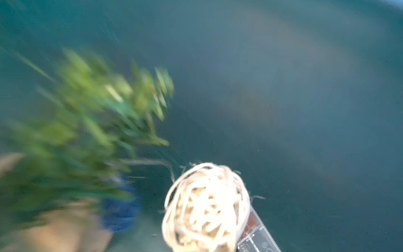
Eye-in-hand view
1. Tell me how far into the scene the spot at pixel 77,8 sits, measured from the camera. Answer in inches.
I'd estimate 11.8 in.
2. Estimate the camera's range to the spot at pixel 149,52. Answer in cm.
Depth: 26.3 cm.
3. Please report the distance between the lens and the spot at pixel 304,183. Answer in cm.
19.1 cm or so.
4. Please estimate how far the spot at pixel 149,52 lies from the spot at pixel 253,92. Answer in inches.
That's roughly 5.9 in.
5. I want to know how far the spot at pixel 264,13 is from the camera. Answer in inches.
I'd estimate 10.7 in.
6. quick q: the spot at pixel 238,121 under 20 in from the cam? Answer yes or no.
yes
